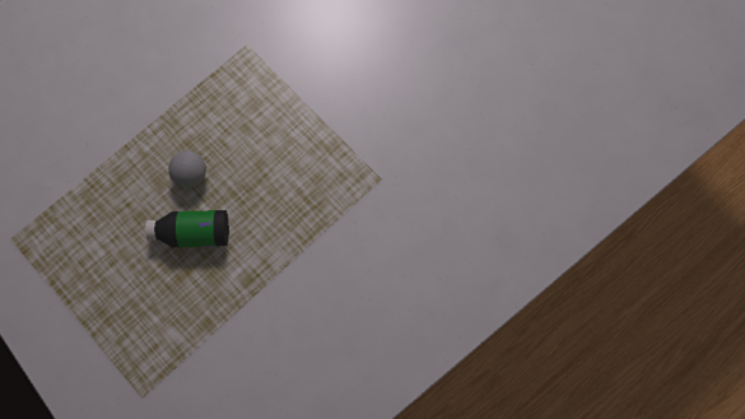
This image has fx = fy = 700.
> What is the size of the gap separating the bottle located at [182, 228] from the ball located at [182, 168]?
38 mm
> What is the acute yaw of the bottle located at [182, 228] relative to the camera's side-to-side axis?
3 degrees
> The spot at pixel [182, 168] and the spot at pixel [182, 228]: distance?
91 mm
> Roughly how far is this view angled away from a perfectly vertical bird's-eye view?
14 degrees
